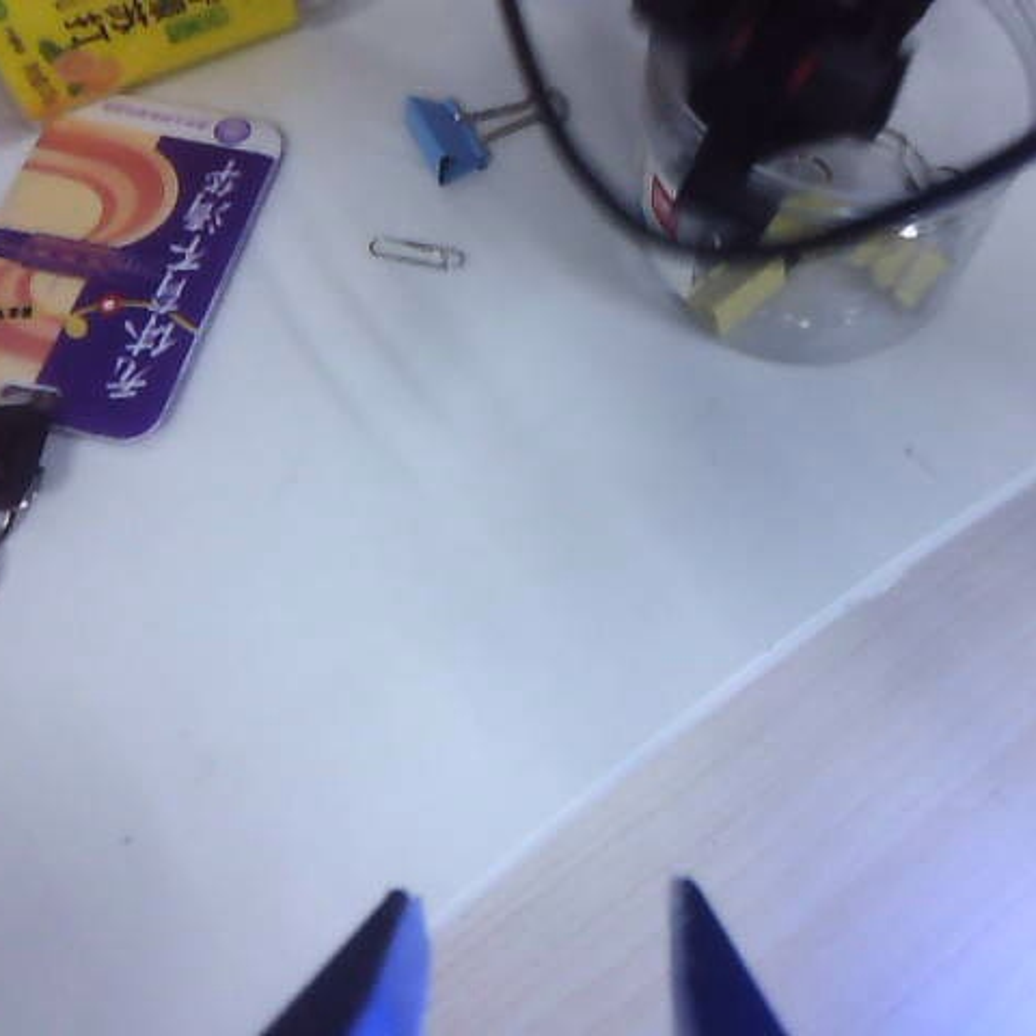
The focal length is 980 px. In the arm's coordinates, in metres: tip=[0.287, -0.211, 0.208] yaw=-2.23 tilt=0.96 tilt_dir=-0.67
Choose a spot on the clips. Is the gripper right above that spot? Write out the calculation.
Clips: at (747, 290)
Spot straight below the gripper: (590, 973)
Gap right in the image ≈ 0.037 m
Gap up in the image ≈ 0.166 m
Image right, in the arm's axes = (cos(yaw), sin(yaw)) = (cos(-2.23), sin(-2.23)) = (-0.612, -0.790)
Image up, in the arm's axes = (-sin(yaw), cos(yaw)) = (0.790, -0.612)
Move = gap right * image right + gap up * image up = 0.037 * (-0.612, -0.790) + 0.166 * (0.790, -0.612) = (0.108, -0.131) m
New position = tip + move = (0.287, -0.211) + (0.108, -0.131) = (0.395, -0.342) m
Distance to move = sqrt(0.108^2 + (-0.131)^2) = 0.170 m
Lined up (within 0.02 m)? 0.170 >= 0.02, so no
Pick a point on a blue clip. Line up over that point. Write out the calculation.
Blue clip: at (445, 132)
Spot straight below the gripper: (590, 973)
Gap right in the image ≈ -0.051 m
Gap up in the image ≈ 0.226 m
Image right, in the arm's axes = (cos(yaw), sin(yaw)) = (cos(-2.23), sin(-2.23)) = (-0.612, -0.790)
Image up, in the arm's axes = (-sin(yaw), cos(yaw)) = (0.790, -0.612)
Move = gap right * image right + gap up * image up = -0.051 * (-0.612, -0.790) + 0.226 * (0.790, -0.612) = (0.210, -0.098) m
New position = tip + move = (0.287, -0.211) + (0.210, -0.098) = (0.497, -0.309) m
Distance to move = sqrt(0.210^2 + (-0.098)^2) = 0.232 m
Already lined up (within 0.02 m)? 0.232 >= 0.02, so no
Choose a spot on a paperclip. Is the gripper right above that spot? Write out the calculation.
Paperclip: at (415, 253)
Spot straight below the gripper: (590, 973)
Gap right in the image ≈ -0.057 m
Gap up in the image ≈ 0.188 m
Image right, in the arm's axes = (cos(yaw), sin(yaw)) = (cos(-2.23), sin(-2.23)) = (-0.612, -0.790)
Image up, in the arm's axes = (-sin(yaw), cos(yaw)) = (0.790, -0.612)
Move = gap right * image right + gap up * image up = -0.057 * (-0.612, -0.790) + 0.188 * (0.790, -0.612) = (0.183, -0.070) m
New position = tip + move = (0.287, -0.211) + (0.183, -0.070) = (0.470, -0.281) m
Distance to move = sqrt(0.183^2 + (-0.070)^2) = 0.196 m
Lined up (within 0.02 m)? 0.196 >= 0.02, so no
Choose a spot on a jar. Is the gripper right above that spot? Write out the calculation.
Jar: at (855, 314)
Spot straight below the gripper: (590, 973)
Gap right in the image ≈ 0.072 m
Gap up in the image ≈ 0.175 m
Image right, in the arm's axes = (cos(yaw), sin(yaw)) = (cos(-2.23), sin(-2.23)) = (-0.612, -0.790)
Image up, in the arm's axes = (-sin(yaw), cos(yaw)) = (0.790, -0.612)
Move = gap right * image right + gap up * image up = 0.072 * (-0.612, -0.790) + 0.175 * (0.790, -0.612) = (0.094, -0.164) m
New position = tip + move = (0.287, -0.211) + (0.094, -0.164) = (0.381, -0.375) m
Distance to move = sqrt(0.094^2 + (-0.164)^2) = 0.189 m
Lined up (within 0.02 m)? 0.189 >= 0.02, so no
